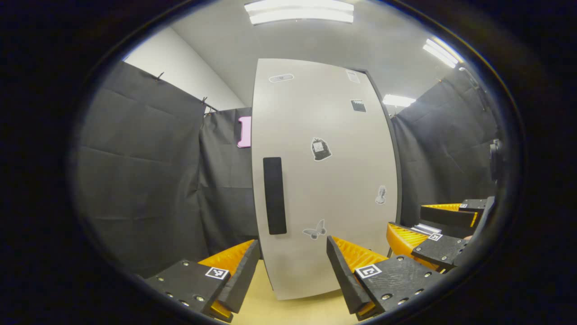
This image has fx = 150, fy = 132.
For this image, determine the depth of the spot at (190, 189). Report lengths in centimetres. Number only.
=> 90
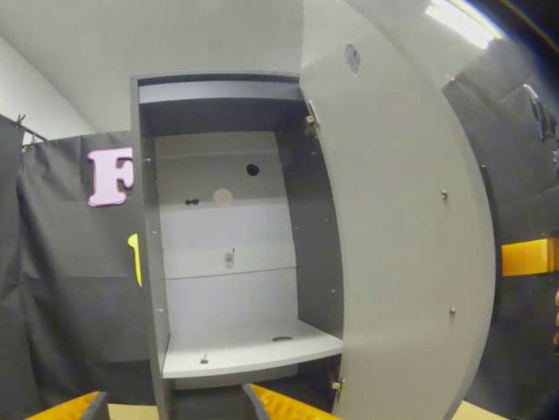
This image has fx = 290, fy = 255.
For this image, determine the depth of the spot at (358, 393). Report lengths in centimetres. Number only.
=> 41
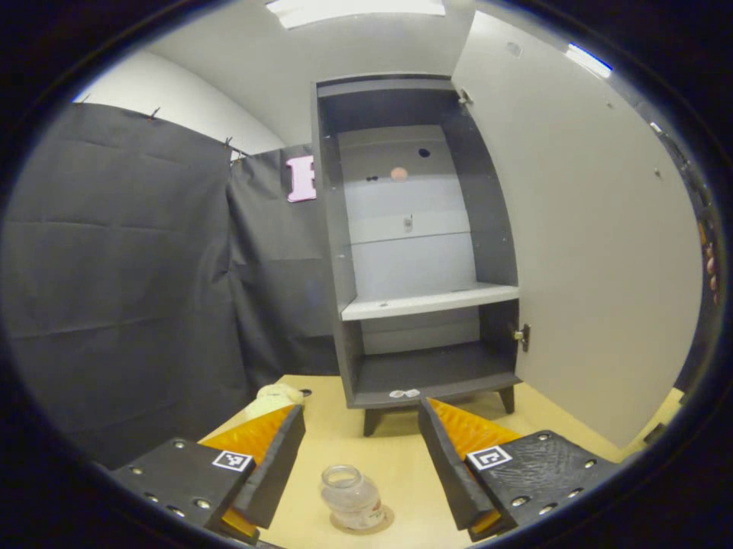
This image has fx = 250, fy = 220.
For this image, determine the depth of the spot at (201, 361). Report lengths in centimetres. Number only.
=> 81
